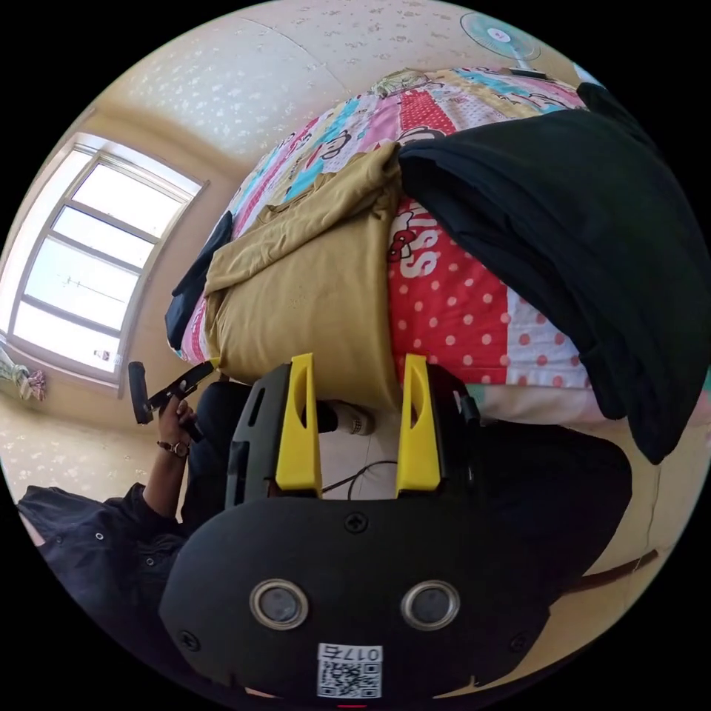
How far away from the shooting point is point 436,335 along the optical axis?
6.61 inches

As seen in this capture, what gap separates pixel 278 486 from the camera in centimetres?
5.9

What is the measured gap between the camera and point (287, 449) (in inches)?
2.69

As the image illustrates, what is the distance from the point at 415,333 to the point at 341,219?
197 mm

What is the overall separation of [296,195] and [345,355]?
472 mm

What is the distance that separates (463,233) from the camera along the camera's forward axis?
0.15 metres

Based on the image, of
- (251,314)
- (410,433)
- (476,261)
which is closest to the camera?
(410,433)

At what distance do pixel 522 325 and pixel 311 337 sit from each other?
0.21 m

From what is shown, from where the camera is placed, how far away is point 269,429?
0.07 m

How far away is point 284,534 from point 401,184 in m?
0.32

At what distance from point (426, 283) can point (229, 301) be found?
406 millimetres

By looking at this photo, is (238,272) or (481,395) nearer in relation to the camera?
(481,395)

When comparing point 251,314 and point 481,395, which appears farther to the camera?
point 251,314

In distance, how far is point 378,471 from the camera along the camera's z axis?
821 mm

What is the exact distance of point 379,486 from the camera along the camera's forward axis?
79.9 centimetres

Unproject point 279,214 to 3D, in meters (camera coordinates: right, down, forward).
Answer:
(-0.185, -0.363, 0.411)

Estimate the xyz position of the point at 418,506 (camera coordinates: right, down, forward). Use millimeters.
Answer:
(17, 39, 47)

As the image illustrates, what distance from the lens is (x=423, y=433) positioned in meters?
0.07

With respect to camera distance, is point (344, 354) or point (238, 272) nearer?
point (344, 354)

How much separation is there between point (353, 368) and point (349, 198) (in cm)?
21.3

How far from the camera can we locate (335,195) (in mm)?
252

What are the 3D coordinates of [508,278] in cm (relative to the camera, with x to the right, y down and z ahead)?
(12.1, -6.7, 13.0)

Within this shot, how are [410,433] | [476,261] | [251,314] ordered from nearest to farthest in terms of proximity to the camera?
[410,433]
[476,261]
[251,314]
